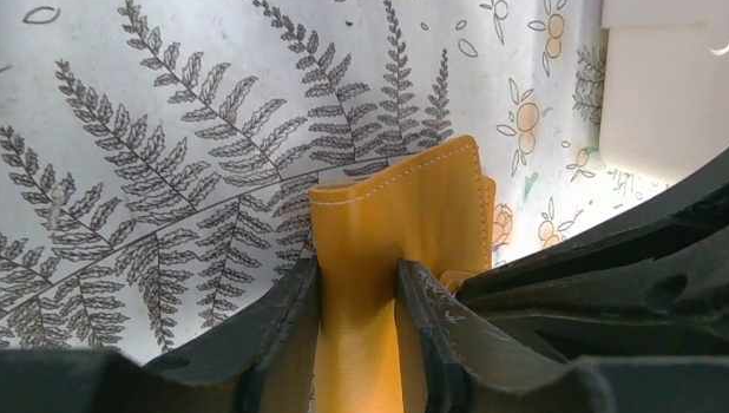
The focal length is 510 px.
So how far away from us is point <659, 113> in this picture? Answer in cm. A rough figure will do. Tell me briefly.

Measured from the camera, point <659, 113> is 19cm away.

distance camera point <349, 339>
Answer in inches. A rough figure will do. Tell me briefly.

Point <349, 339> is at a depth of 6in.

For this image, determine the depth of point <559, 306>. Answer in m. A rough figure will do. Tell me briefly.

Point <559, 306> appears at a camera distance of 0.11m.

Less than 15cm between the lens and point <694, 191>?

Yes.

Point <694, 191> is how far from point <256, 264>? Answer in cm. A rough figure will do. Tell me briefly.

The vector from point <256, 264> to point <694, 191> has a length of 11cm.

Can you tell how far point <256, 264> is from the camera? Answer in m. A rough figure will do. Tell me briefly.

From where the picture was taken, point <256, 264> is about 0.14m away.

